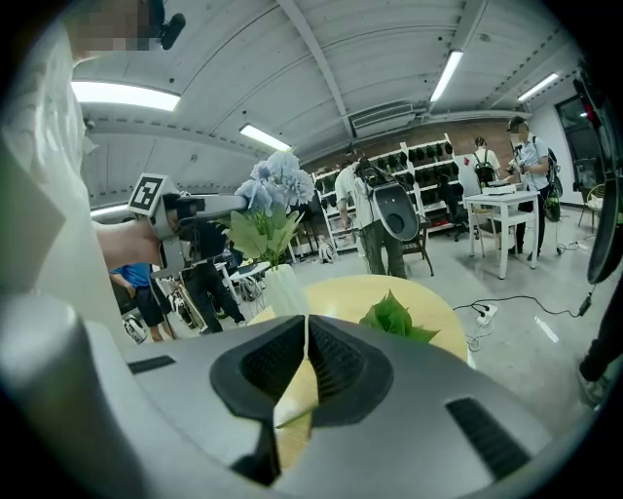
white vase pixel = (284, 289)
